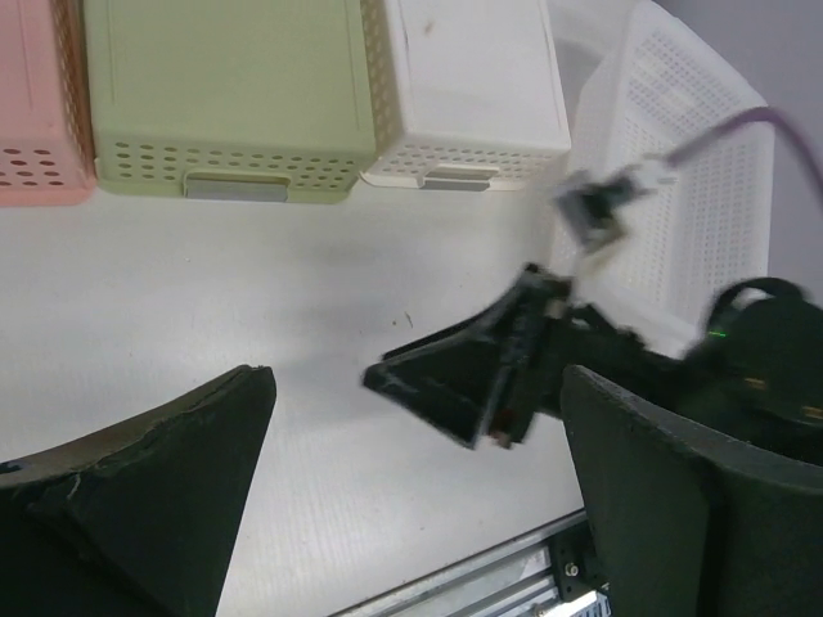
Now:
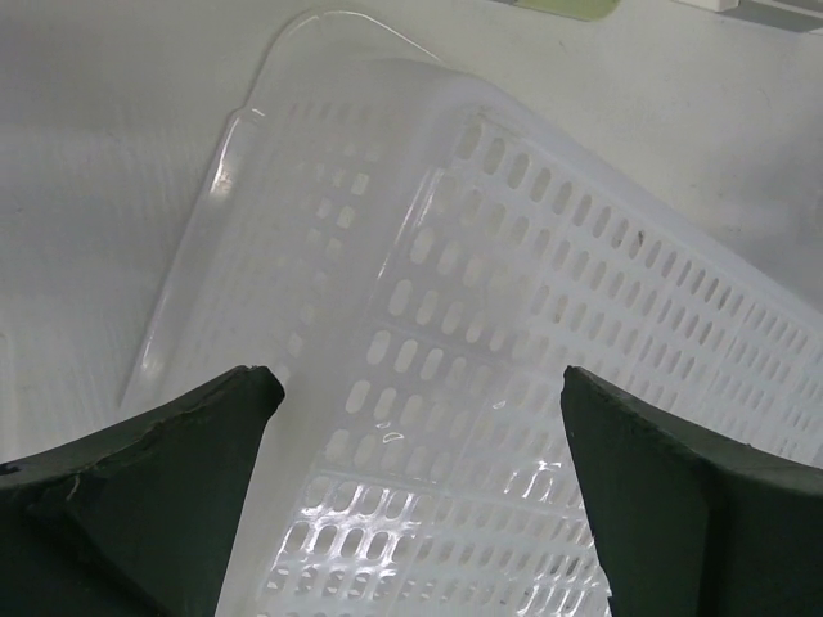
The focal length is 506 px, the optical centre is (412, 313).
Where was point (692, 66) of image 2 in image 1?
[413, 217]
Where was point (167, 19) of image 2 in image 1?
[89, 234]
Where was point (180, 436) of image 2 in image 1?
on the gripper
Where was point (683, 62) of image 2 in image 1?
[406, 216]
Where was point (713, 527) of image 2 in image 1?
on the gripper
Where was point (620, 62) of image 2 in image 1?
[363, 221]
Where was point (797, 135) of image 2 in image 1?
[505, 245]
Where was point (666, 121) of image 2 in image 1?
[405, 248]
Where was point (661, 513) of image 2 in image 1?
on the gripper
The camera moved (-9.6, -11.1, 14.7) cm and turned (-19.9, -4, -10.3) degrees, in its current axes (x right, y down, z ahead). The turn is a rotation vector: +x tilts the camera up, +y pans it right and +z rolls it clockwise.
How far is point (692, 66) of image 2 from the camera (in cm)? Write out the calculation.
Match in image 1: (413, 217)
Lens distortion: small
Corrected for the turn = (413, 217) rotated by (19.9, 4, 10.3) degrees = (488, 19)
Shift in x = 488 − 692 = -204 px
Pixels from centre = 488 − 412 = 76 px
Depth = (focal length × move right − pixels from centre × move ahead) ÷ shift = (506 × (-9.6) − 76 × 14.7) ÷ (-204) = (-4857.6 − 1117.2) ÷ (-204) = -5974.8 ÷ (-204) = 29.3 cm
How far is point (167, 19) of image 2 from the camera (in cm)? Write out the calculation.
Match in image 1: (89, 234)
Lens distortion: small
Corrected for the turn = (89, 234) rotated by (19.9, 4, 10.3) degrees = (132, -19)
Shift in y = -19 − 19 = -38 px
Pixels from centre = -19 − 313 = -332 px
Depth = (focal length × move down − pixels from centre × move ahead) ÷ shift = (506 × (-11.1) − (-332) × 14.7) ÷ (-38) = (-5616.6 − (-4880.4)) ÷ (-38) = -736.2 ÷ (-38) = 19.4 cm
